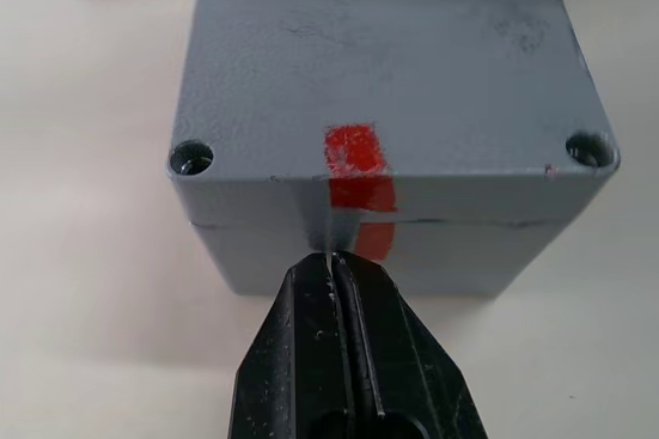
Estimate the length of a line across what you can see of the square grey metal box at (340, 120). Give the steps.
Real size ≈ 7.6 cm
Opposite edges: (174, 120), (608, 120)
Size in pixels = 608 - 174 = 434 px
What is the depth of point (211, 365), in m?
0.12
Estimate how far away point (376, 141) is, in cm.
8.0
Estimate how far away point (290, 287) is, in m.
0.08
